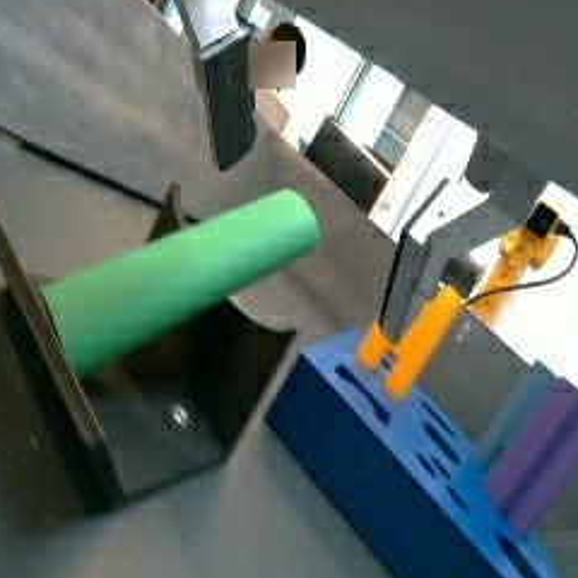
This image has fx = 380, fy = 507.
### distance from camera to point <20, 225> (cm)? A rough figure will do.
25 cm

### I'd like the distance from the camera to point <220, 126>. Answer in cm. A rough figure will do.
15 cm

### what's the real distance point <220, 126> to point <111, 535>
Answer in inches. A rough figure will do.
5 in

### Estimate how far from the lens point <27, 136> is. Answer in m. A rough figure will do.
0.33 m

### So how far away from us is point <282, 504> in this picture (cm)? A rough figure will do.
23 cm

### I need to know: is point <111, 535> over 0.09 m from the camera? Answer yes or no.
Yes

